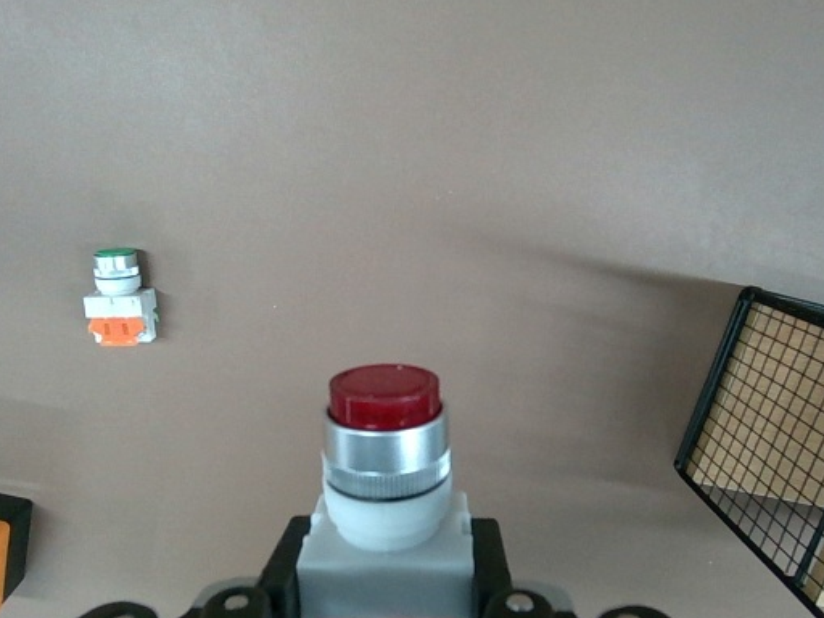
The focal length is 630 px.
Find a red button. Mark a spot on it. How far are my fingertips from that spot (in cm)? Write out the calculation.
Where the fingertips would meet: pixel (392, 574), depth ≈ 16.4 cm
Red button: pixel (379, 396), depth ≈ 12.3 cm
Ahead = object depth − fingertip depth = 12.3 − 16.4 = -4.1 cm
Right of the fingertips ≈ 0.0 cm
Down from the fingertips ≈ -5.1 cm
Total distance = √(ahead² + right² + down²) = √((-4.1)² + 0.0² + (-5.1)²) = 6.5 cm
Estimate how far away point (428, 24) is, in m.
0.401
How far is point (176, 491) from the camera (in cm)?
48.3
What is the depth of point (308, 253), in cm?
43.7
